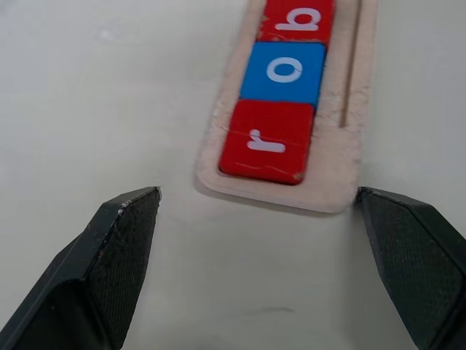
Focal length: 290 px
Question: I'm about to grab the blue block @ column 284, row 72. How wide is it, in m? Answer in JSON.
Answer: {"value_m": 0.030}

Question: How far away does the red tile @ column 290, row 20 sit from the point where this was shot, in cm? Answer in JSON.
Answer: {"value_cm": 12.5}

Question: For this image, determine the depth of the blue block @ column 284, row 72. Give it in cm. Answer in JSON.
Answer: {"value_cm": 11.5}

